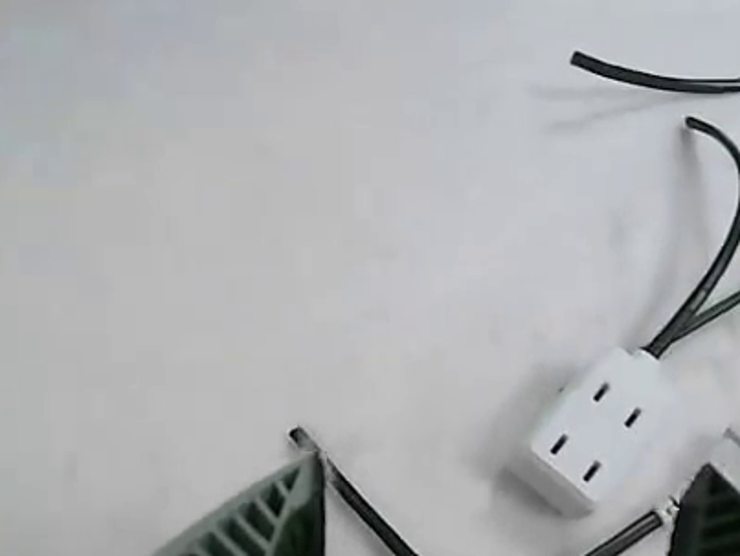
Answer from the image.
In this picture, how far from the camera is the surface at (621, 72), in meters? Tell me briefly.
The depth of the surface at (621, 72) is 0.347 m.
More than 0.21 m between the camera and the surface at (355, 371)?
Yep.
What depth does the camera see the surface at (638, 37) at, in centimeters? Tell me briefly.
Relative to the camera, the surface at (638, 37) sits at a depth of 36.9 cm.
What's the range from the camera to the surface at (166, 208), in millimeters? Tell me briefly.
In this image, the depth of the surface at (166, 208) is roughly 325 mm.
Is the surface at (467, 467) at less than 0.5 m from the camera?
Yep.
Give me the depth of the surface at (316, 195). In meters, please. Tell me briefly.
From where the picture was taken, the surface at (316, 195) is about 0.327 m away.
